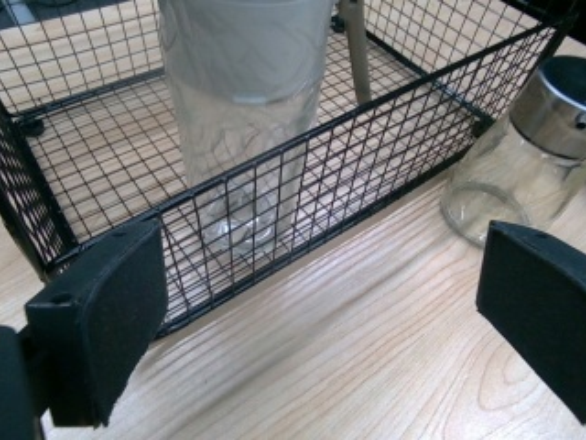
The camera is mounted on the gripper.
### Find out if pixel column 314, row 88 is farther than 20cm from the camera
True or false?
False.

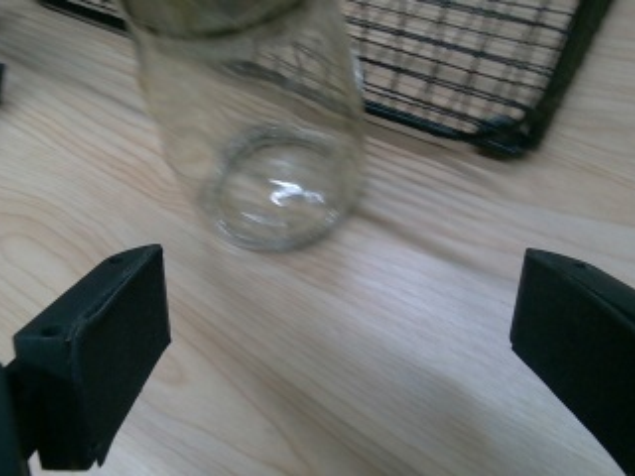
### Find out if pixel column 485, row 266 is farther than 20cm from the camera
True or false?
False.

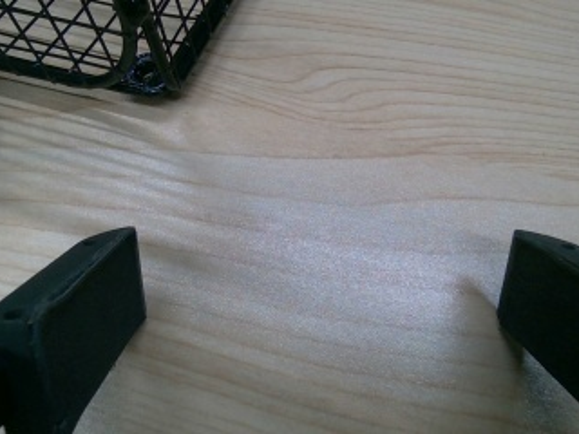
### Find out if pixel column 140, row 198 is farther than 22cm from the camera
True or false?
False.

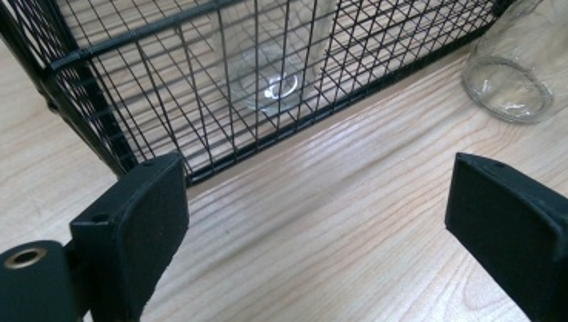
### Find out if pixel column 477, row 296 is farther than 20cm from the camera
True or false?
False.

